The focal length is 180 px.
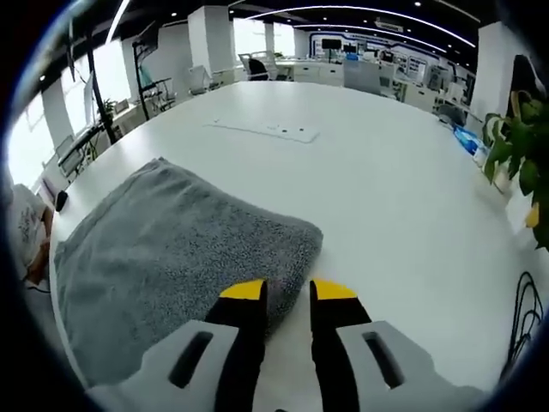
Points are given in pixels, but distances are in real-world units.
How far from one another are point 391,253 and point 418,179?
15.1 centimetres

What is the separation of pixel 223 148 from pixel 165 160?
117mm

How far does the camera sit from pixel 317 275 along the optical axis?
13.9cm

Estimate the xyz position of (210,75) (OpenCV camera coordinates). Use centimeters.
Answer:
(-151.9, -257.1, 288.4)

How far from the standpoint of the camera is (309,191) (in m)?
0.208

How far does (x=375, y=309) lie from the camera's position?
111 millimetres

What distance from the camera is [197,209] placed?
187 mm

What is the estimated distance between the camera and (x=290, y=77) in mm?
2360

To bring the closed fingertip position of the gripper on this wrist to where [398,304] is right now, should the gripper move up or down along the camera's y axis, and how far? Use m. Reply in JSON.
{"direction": "down", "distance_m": 0.033}

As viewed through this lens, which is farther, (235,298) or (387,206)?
(387,206)

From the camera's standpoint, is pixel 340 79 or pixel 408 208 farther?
pixel 340 79

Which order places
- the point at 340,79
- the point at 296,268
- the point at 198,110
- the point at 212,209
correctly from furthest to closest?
the point at 340,79, the point at 198,110, the point at 212,209, the point at 296,268

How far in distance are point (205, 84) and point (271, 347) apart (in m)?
3.465

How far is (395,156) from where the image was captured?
0.262 meters

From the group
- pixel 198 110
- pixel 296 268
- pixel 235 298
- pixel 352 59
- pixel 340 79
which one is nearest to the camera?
pixel 235 298

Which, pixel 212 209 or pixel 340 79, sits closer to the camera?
pixel 212 209

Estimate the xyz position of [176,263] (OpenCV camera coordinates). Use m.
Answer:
(-0.100, 0.059, 0.139)

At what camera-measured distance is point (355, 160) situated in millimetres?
251

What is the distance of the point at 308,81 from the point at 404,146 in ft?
8.201

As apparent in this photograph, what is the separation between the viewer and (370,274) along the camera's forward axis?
134mm

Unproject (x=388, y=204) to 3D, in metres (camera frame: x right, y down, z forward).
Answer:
(0.124, 0.006, 0.189)

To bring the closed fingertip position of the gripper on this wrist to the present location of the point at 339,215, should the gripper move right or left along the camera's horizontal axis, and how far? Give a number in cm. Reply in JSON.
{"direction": "right", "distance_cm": 4.7}

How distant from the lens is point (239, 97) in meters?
0.580

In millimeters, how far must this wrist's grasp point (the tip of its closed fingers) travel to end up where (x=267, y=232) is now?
41

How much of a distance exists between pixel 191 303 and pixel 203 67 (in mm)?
3580

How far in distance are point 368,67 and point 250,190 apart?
2.276 meters

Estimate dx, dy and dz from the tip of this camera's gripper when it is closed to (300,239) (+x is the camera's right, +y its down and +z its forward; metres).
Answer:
(0.002, -0.025, 0.005)
